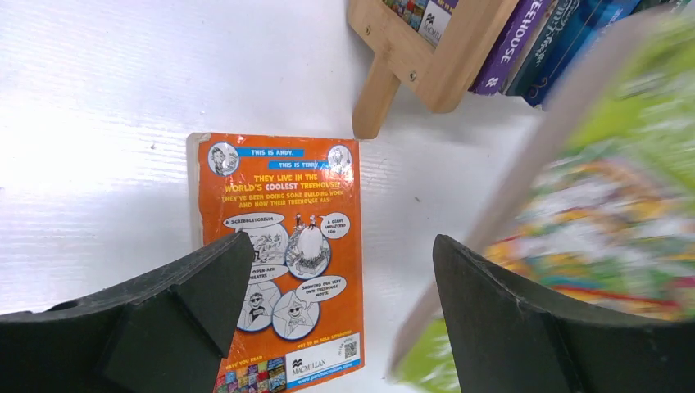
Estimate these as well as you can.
> I want to add a text label beside the purple paperback located at (498,56) on its side away from the gripper. Should it go to the left or right of the purple paperback located at (498,56)?
right
> To crop the orange book located at (274,183) out of this picture while leaving the purple paperback located at (498,56) in, which edge, left or right, should the crop come from?
left
